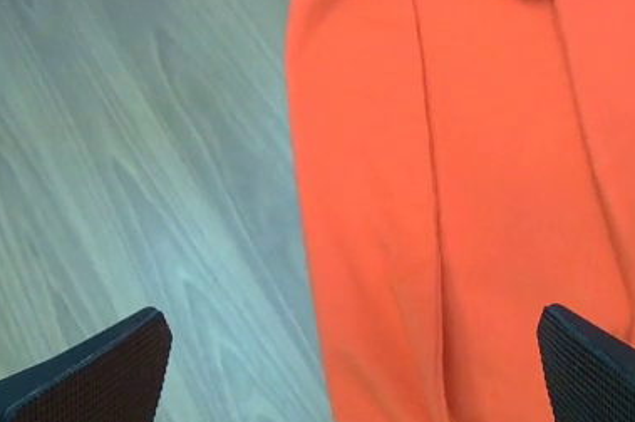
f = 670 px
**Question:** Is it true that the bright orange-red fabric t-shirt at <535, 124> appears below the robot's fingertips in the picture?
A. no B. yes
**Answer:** A.

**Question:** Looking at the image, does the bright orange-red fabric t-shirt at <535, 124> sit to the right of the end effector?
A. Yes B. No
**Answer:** A.

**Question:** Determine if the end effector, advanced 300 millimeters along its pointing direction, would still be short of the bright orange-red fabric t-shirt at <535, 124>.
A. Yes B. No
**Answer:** B.

